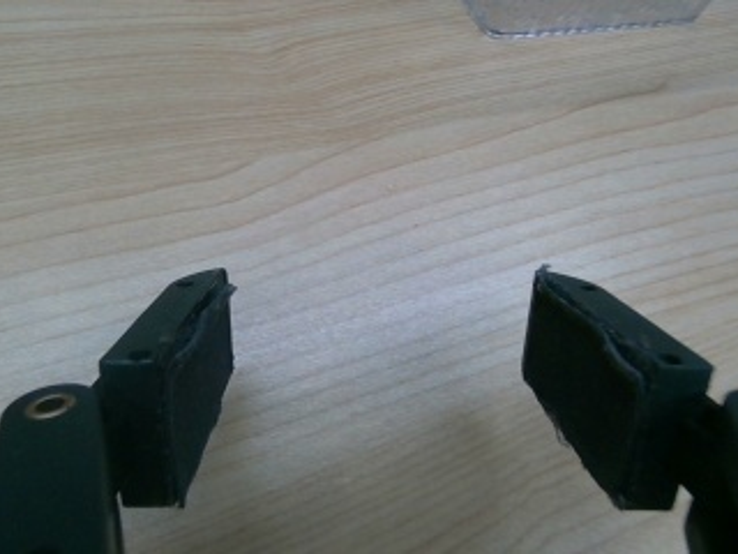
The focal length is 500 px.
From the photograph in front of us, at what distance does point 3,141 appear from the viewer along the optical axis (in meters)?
0.136

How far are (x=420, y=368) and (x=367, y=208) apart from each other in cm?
4.9

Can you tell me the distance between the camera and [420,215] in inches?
5.74

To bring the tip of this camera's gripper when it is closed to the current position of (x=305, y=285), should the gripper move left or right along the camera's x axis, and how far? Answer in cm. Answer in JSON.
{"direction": "left", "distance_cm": 1.8}

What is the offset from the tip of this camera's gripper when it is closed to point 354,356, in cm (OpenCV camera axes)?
(-0.5, 1.2, 0.7)

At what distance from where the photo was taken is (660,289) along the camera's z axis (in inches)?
5.72

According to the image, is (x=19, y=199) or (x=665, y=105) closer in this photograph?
(x=19, y=199)

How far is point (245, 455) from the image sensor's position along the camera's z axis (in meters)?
0.106

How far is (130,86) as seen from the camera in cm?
15.5

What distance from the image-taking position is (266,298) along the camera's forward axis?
0.410ft

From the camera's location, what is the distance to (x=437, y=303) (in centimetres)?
13.2

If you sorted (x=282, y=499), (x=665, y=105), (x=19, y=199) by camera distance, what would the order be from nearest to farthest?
(x=282, y=499)
(x=19, y=199)
(x=665, y=105)

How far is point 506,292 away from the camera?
13.7 centimetres

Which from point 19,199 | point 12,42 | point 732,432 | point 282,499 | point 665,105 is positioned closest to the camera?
point 732,432

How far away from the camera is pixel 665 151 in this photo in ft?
0.574

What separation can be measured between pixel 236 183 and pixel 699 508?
0.124m

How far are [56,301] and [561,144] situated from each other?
6.18 inches

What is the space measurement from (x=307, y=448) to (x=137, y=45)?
14.5 cm

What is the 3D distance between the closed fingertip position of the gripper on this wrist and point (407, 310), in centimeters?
1.8

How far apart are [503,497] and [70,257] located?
11.8 cm

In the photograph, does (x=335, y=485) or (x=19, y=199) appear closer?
(x=335, y=485)

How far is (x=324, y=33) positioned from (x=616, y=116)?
10.8 cm

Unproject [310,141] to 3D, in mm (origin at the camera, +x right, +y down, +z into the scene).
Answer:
(-18, -42, 154)

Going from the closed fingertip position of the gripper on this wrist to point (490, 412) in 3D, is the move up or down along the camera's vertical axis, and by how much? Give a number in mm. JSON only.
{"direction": "down", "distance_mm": 24}

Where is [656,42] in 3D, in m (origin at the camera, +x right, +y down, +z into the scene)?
(0.115, -0.094, 0.209)

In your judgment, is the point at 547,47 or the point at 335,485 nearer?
the point at 335,485

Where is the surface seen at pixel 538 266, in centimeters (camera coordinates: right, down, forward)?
(4.7, -0.3, 14.3)
